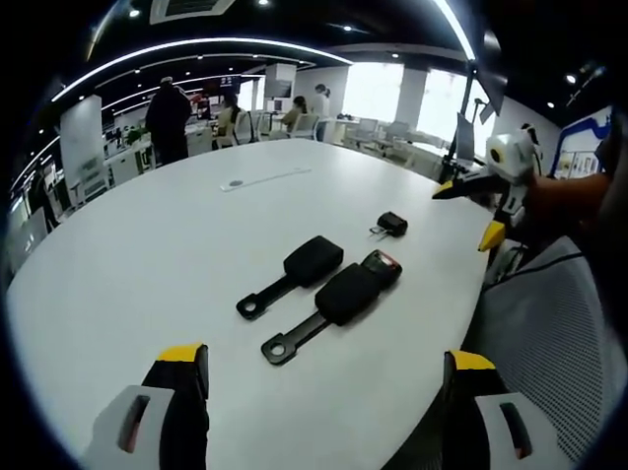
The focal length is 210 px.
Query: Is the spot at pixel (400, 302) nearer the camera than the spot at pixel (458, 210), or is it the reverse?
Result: The spot at pixel (400, 302)
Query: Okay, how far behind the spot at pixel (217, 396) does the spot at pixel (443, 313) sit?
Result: 95mm
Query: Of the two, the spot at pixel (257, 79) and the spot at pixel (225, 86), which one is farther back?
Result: The spot at pixel (257, 79)
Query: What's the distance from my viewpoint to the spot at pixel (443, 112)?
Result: 2858mm
